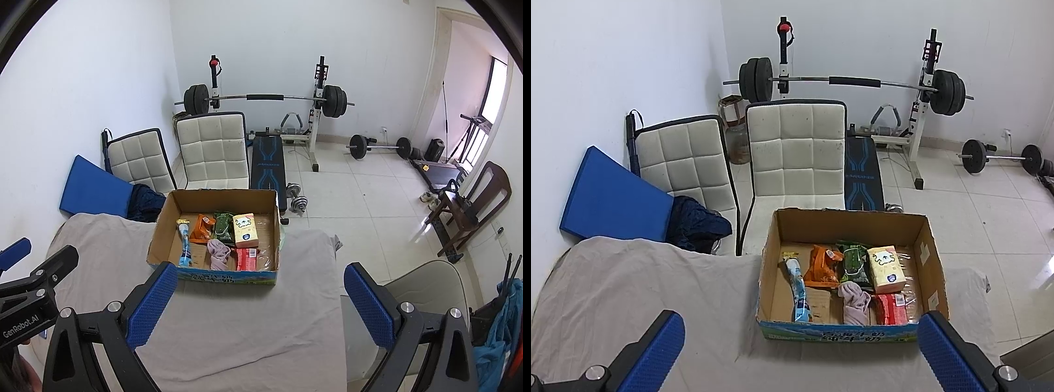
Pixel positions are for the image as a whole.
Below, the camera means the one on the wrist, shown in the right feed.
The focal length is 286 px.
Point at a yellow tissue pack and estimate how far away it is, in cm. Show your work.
Pixel: (886, 270)
Endpoints: (882, 247), (891, 293)
Apparent size = sqrt((891 - 882)^2 + (293 - 247)^2) = 47 px
Physical size ≈ 9.7 cm
Distance = focal length * physical size / apparent size = 286 * 9.7 / 47 = 59.0 cm
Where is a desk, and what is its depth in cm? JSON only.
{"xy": [714, 377], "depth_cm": 45.7}
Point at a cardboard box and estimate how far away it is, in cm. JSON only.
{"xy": [851, 270], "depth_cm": 56.2}
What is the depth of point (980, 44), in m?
1.483
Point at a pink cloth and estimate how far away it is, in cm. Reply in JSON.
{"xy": [856, 300], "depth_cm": 50.5}
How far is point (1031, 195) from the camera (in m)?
1.845
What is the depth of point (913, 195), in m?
1.827
